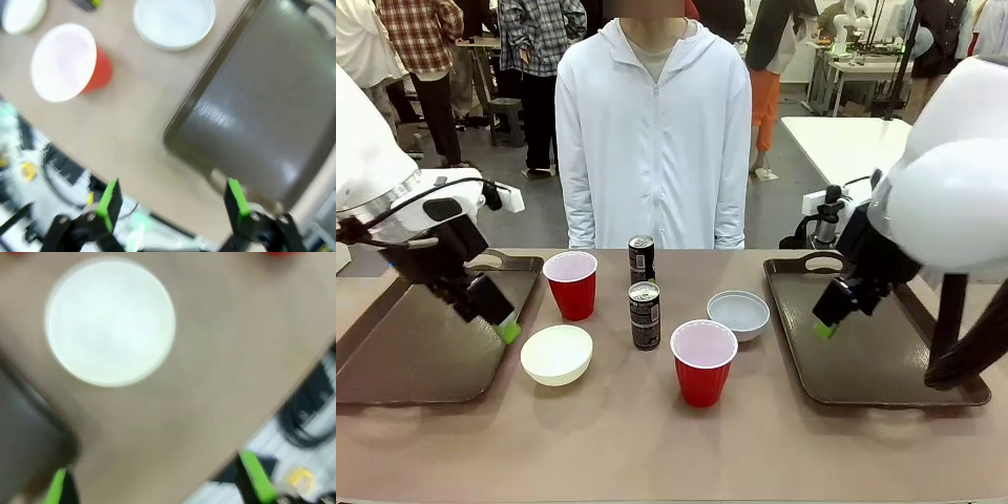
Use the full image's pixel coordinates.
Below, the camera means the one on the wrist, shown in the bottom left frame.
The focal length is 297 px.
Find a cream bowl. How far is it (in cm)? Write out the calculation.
Position in the image: (111, 322)
Endpoints: (44, 321), (175, 321)
Size in the image = 175 - 44 = 131 px
Physical size ≈ 10.7 cm
Distance = focal length * physical size / size in the image = 297 * 10.7 / 131 = 24.3 cm
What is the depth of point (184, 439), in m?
0.303
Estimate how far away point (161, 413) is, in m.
0.297
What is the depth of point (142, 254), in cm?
28.4
